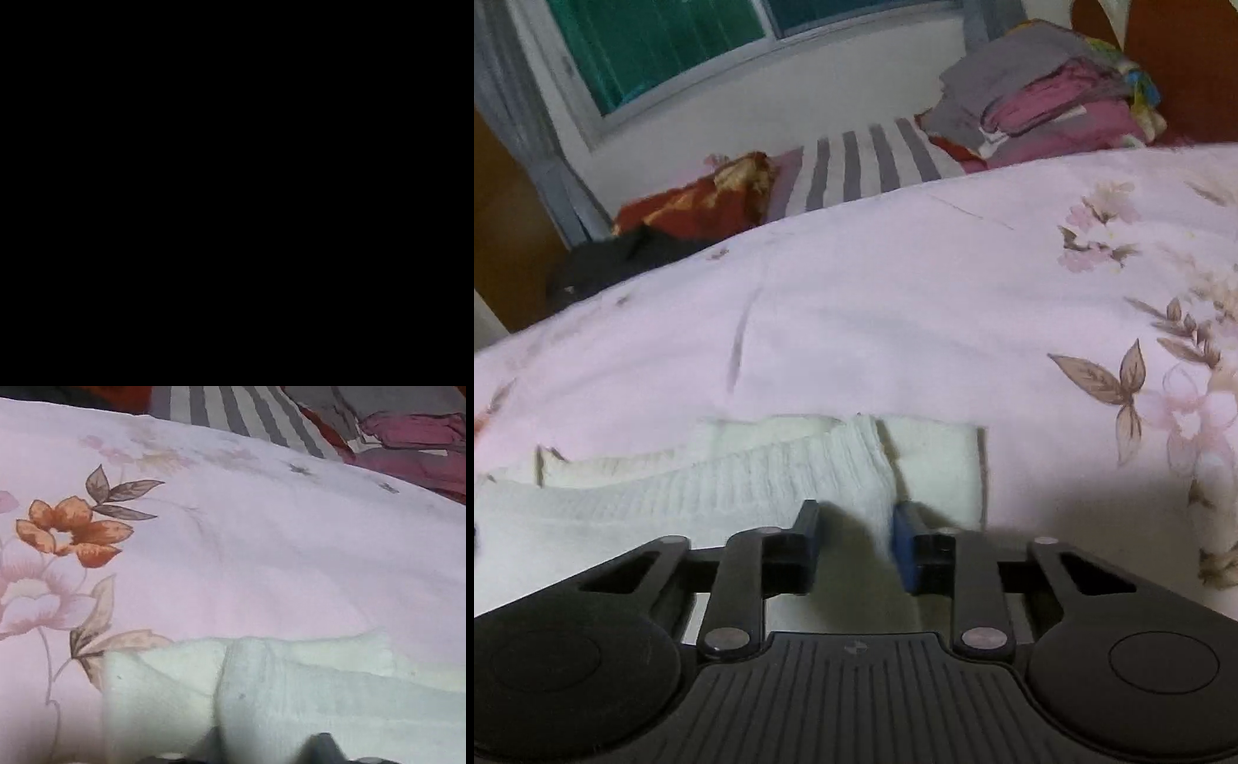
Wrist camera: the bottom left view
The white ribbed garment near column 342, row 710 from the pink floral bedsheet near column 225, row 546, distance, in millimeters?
Approximately 100 millimetres.
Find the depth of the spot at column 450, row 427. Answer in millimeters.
It's 1143 millimetres away.
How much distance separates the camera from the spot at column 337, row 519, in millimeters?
Close to 284 millimetres.
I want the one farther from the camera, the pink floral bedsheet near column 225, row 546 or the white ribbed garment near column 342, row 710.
The pink floral bedsheet, it's more distant.
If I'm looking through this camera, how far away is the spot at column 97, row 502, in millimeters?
210 millimetres from the camera.
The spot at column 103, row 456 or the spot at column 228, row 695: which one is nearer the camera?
The spot at column 228, row 695 is closer.
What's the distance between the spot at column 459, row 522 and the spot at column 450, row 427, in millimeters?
roughly 968 millimetres
